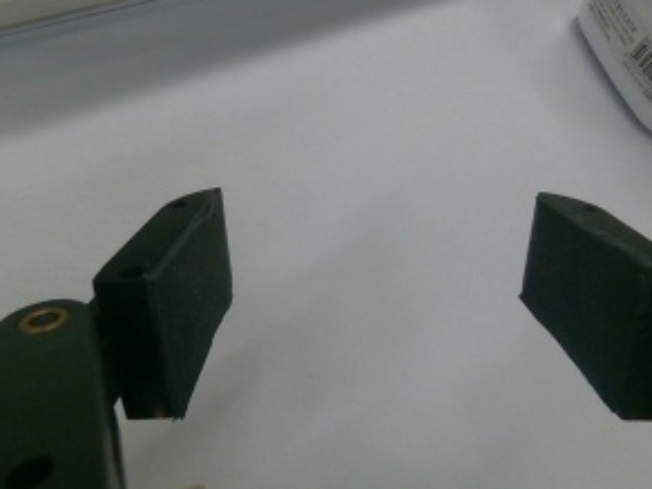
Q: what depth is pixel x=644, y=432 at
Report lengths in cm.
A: The camera is 15.7 centimeters from pixel x=644, y=432.
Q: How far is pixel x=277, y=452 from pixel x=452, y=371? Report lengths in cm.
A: I get 6.0 centimeters.
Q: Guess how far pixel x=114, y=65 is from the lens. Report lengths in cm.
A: Roughly 18.7 centimeters from the viewpoint.
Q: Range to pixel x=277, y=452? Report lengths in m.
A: That's 0.135 meters.
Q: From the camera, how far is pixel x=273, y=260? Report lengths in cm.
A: It's about 16.1 centimeters away.
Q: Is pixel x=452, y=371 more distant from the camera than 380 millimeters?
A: No
